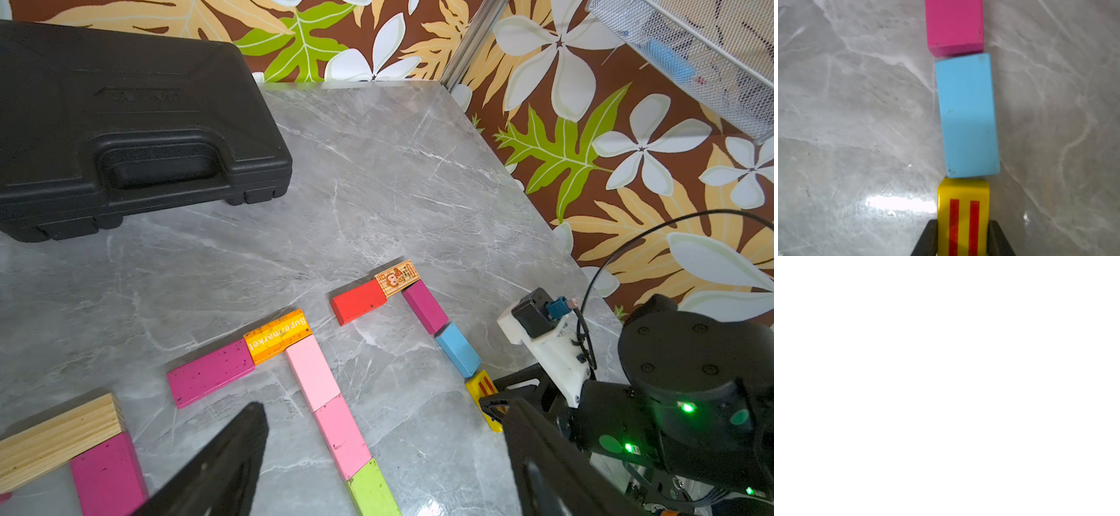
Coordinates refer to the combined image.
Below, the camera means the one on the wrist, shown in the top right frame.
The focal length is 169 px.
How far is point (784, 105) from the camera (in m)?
0.111
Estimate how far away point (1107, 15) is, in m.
0.089
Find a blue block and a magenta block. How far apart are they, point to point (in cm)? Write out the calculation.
Blue block: pixel (968, 114), depth ≈ 8.7 cm
Magenta block: pixel (953, 19), depth ≈ 8.2 cm
Difference in the image plane ≈ 4.4 cm
Depth difference = 8.7 − 8.2 = 0.5 cm
Distance = √(difference in the image plane² + depth difference²) = √(4.4² + 0.5²) = 4.4 cm
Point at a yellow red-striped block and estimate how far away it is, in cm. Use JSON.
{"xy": [962, 192], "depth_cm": 8.9}
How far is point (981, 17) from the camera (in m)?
0.081
